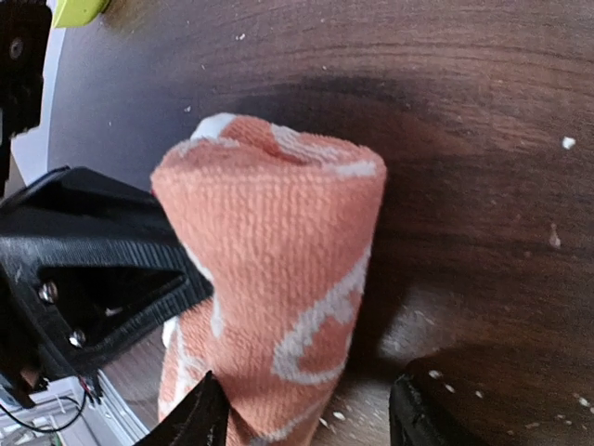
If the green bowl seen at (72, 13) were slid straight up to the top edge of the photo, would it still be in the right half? no
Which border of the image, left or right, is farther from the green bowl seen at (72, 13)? right
